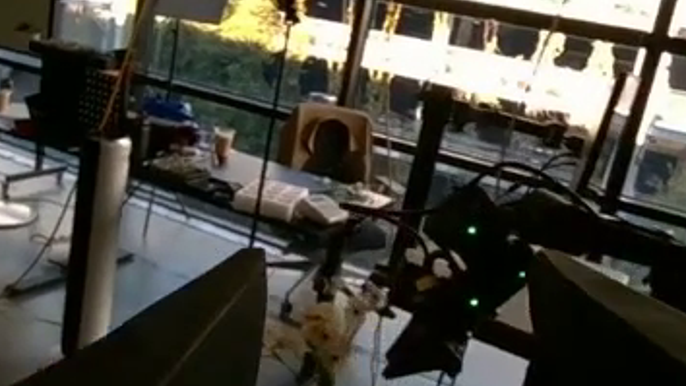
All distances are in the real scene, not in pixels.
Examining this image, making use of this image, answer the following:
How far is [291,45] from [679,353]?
3884mm

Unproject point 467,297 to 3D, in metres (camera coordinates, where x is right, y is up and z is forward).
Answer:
(0.132, -0.110, 0.669)

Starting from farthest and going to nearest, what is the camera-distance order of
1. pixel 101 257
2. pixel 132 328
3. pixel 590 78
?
pixel 590 78 > pixel 101 257 > pixel 132 328

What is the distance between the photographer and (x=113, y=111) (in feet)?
7.910

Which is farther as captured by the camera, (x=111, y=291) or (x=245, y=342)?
(x=111, y=291)

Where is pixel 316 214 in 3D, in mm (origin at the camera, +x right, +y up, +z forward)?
(-95, -75, 2278)

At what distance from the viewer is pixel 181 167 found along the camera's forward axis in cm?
256.1

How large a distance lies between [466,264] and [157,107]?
8.795 feet

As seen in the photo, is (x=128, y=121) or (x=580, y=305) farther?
(x=128, y=121)

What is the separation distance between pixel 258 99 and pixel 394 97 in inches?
34.60

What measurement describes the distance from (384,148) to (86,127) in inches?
67.55

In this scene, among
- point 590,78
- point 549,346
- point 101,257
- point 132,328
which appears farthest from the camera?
point 590,78

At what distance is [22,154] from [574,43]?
365.5 centimetres

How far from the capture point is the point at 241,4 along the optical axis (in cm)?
388.5

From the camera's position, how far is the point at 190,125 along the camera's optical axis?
9.926ft

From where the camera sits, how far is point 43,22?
12.297ft

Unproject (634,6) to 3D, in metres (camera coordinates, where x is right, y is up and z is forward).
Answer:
(1.504, 0.961, 3.181)

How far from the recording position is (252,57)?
3.914m

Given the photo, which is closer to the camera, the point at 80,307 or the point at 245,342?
the point at 245,342

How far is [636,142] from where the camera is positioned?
3.306 meters

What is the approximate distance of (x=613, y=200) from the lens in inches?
133.62

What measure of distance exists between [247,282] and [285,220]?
2182 mm

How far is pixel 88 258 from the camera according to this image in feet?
7.789
